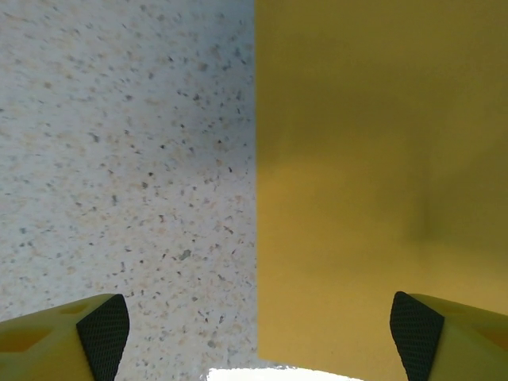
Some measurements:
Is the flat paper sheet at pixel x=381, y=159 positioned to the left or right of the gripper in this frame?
Right

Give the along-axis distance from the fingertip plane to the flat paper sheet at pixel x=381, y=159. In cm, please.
4.0 cm

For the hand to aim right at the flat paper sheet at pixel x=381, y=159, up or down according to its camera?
Up

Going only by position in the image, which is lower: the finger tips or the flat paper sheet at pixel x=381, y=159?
The finger tips

